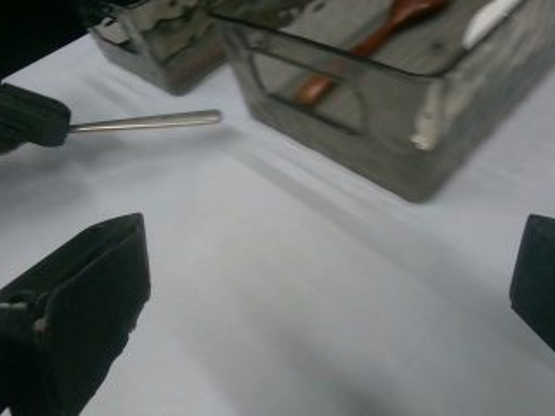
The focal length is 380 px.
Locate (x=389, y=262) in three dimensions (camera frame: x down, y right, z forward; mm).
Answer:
(26, 53, 176)

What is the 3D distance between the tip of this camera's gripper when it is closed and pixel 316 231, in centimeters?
8.6

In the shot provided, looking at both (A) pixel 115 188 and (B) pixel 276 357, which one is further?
(A) pixel 115 188

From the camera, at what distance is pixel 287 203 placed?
0.703 feet

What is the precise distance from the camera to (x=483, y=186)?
0.621 feet

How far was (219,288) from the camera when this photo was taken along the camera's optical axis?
0.191 metres

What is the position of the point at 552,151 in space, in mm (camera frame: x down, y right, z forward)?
(-30, 144, 192)

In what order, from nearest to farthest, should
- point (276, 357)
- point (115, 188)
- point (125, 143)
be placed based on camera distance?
point (276, 357)
point (115, 188)
point (125, 143)

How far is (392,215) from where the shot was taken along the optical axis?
0.629 feet

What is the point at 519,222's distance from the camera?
17.2 cm

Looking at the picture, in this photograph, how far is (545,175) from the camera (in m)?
0.184

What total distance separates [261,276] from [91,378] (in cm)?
12.5

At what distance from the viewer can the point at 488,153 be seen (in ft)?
0.660

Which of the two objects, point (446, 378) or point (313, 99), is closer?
point (446, 378)

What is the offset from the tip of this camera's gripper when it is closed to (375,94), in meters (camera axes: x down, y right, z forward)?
(-0.054, 0.029, 0.046)

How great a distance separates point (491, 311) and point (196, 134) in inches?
8.53

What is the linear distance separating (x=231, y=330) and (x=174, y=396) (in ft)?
0.117

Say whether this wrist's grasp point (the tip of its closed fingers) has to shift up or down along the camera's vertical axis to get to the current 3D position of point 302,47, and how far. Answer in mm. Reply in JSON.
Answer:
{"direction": "up", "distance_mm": 81}

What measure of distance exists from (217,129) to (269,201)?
3.44 inches

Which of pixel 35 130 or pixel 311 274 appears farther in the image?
pixel 35 130

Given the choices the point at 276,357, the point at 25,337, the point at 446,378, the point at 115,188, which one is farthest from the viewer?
the point at 115,188

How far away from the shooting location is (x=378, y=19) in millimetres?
313

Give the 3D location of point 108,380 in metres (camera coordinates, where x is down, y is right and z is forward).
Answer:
(0.079, -0.077, 0.175)

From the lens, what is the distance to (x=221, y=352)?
6.67 inches

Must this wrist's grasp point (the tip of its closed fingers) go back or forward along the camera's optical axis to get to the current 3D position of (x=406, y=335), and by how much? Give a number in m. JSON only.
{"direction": "forward", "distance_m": 0.042}

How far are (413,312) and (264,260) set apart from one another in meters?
0.076

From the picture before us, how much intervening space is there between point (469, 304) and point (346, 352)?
56mm
